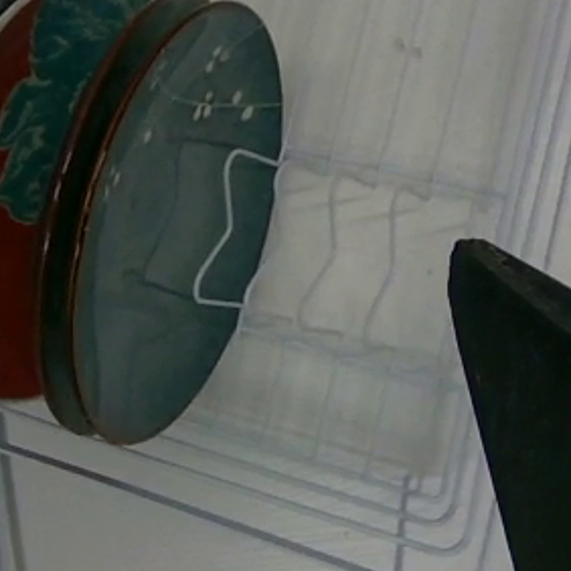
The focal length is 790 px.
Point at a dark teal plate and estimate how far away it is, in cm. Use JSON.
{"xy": [207, 98], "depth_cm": 37.8}
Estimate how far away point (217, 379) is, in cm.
48.1
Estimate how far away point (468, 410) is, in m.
0.449
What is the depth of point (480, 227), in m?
0.460
